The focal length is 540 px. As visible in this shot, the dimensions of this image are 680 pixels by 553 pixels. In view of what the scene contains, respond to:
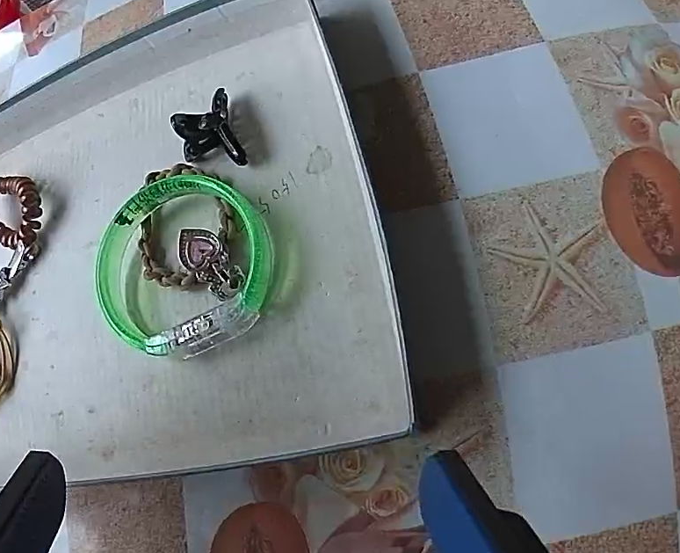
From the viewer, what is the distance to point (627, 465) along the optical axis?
16.3 centimetres

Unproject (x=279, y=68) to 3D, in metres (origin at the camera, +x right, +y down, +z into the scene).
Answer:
(-0.026, -0.101, 0.246)

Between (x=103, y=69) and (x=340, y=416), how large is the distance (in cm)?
21.1

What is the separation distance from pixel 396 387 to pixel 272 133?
0.122 metres

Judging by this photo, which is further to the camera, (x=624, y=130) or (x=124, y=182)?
(x=124, y=182)

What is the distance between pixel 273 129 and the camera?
0.234 m

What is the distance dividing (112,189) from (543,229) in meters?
0.197

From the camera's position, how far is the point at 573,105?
0.678ft

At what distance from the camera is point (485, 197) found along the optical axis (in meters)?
0.206

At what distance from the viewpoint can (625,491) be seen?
0.161 meters

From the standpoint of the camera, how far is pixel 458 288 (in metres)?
0.198

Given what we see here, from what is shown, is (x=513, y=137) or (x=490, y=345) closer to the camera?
(x=490, y=345)

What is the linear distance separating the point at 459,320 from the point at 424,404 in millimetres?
33

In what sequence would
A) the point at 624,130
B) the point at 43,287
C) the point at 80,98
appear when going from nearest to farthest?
the point at 624,130 → the point at 43,287 → the point at 80,98

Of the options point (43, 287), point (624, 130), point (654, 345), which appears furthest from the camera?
point (43, 287)

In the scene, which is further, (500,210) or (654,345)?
(500,210)

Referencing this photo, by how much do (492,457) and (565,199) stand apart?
100mm

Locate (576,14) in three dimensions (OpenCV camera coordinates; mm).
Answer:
(116, -123, 217)

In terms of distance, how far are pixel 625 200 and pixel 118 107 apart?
250 millimetres

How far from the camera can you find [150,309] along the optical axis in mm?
219

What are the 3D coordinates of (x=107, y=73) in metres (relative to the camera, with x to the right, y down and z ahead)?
(-0.119, -0.111, 0.254)

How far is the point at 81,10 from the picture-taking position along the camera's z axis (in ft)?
1.032

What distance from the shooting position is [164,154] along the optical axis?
24.5cm
